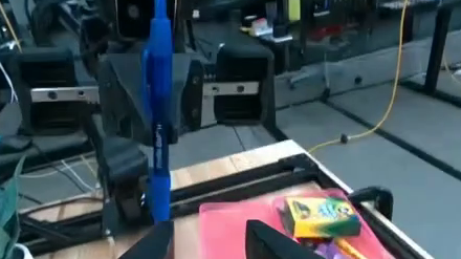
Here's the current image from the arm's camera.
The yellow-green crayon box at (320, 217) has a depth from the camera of 21 in.
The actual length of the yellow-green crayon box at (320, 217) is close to 4 in.
